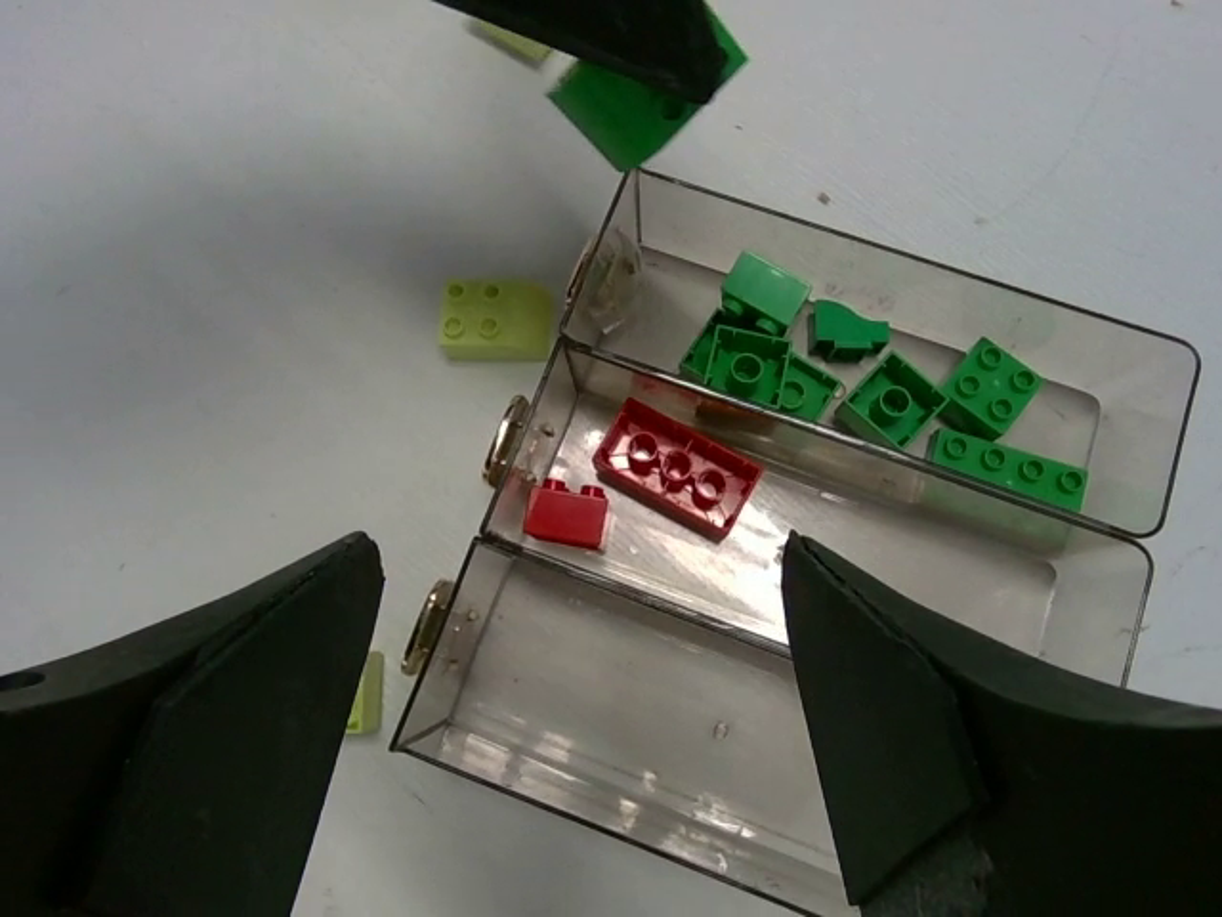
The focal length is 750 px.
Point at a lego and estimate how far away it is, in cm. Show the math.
Location: (652, 457)
Edges: (607, 433), (741, 506)
Size in pixels = sqrt((741 - 607)^2 + (506 - 433)^2) = 153 px
Physical size ≈ 6.4 cm
Distance from the camera = focal length * physical size / size in pixels = 750 * 6.4 / 153 = 31.4 cm
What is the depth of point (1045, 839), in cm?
6.3
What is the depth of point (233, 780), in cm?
9.4
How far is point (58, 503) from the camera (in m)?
0.345
